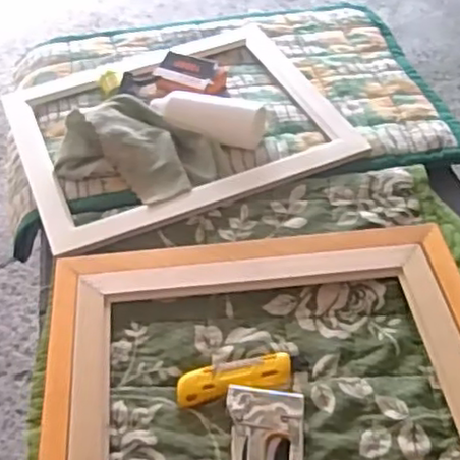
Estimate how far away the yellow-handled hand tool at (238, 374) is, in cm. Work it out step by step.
Opposite edges: (175, 390), (296, 367)
Actual size across the line of sight ≈ 13.4 cm
Size in pixels = √((296 - 175)² + (390 - 367)²) = 123 px
Focal length ≈ 670 px
Distance from the camera = focal length × actual size / size in pixels = 670 × 13.4 / 123 = 73.0 cm
